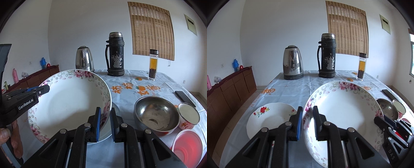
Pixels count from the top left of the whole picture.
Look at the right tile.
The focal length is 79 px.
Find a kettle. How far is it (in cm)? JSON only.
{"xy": [293, 63], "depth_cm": 52.8}
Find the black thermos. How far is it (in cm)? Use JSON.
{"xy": [327, 57], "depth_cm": 50.1}
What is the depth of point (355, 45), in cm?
151.2
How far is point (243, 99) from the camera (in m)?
1.523
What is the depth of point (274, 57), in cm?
171.3
